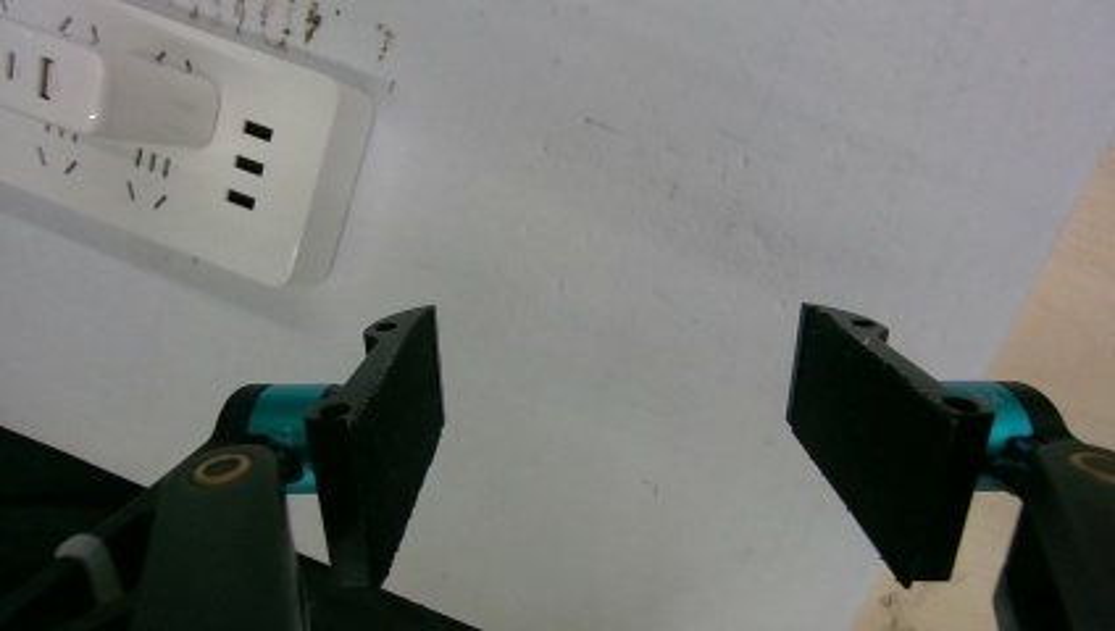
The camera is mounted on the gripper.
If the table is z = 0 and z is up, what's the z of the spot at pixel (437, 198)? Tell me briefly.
Its height is 0.0 centimeters.
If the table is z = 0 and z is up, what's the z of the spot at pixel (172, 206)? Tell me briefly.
It's 2.8 centimeters up.
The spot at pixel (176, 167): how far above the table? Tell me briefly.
It's 2.8 centimeters up.
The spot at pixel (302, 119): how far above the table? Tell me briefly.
It's 2.9 centimeters up.
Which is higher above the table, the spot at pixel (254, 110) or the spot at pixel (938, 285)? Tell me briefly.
It's the spot at pixel (254, 110).
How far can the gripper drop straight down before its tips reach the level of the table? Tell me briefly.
The drop is 13.1 centimeters.
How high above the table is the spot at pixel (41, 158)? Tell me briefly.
Its height is 3.0 centimeters.
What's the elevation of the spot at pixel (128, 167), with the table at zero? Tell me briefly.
Its height is 2.8 centimeters.
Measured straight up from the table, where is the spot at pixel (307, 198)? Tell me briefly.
Its height is 2.8 centimeters.
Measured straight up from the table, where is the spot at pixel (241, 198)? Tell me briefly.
Its height is 2.8 centimeters.
